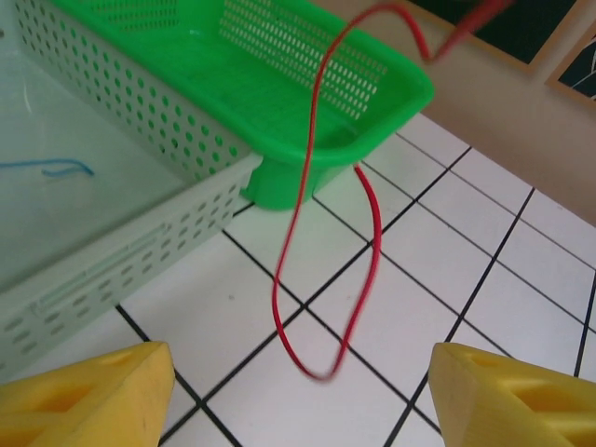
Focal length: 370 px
forward reach from the gripper tips to the white basket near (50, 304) - 7.4 cm
end effector lateral offset to the white basket - left 12.3 cm
